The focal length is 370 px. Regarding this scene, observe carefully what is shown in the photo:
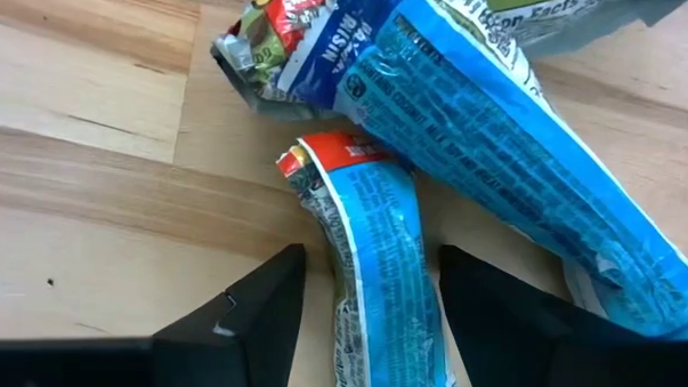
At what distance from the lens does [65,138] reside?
98 millimetres

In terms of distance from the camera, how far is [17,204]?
3.94 inches

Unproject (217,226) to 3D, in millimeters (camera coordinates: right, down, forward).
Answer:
(-36, 9, 104)

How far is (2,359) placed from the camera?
34mm

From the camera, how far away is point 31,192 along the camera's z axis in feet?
0.327

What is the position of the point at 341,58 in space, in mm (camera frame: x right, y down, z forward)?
(0, -26, 70)

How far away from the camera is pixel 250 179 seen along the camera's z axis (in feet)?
0.336

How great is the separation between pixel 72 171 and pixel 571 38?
0.442 feet

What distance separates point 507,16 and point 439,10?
0.068 feet

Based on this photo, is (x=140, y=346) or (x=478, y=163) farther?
(x=478, y=163)

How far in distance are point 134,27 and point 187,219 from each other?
52 millimetres

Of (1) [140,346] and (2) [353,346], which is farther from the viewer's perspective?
(2) [353,346]

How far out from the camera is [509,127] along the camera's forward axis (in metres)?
0.068

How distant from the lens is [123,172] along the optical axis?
10.0cm

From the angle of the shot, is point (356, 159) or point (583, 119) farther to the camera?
point (583, 119)

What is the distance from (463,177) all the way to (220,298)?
0.054 metres

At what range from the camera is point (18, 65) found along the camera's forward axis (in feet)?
0.309
